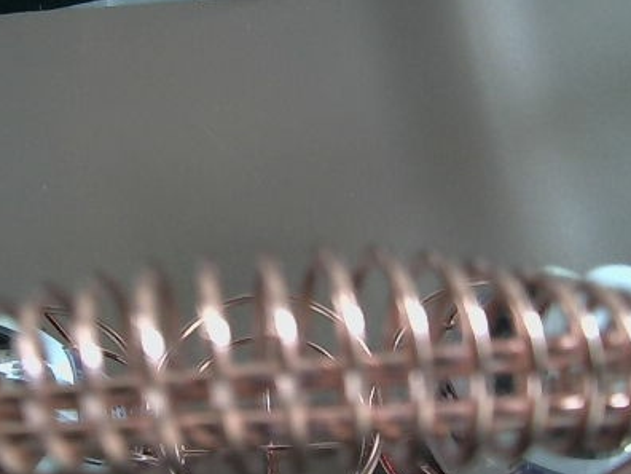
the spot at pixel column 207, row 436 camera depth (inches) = 8
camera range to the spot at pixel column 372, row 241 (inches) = 16
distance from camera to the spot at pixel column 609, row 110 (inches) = 18
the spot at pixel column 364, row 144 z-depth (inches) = 17
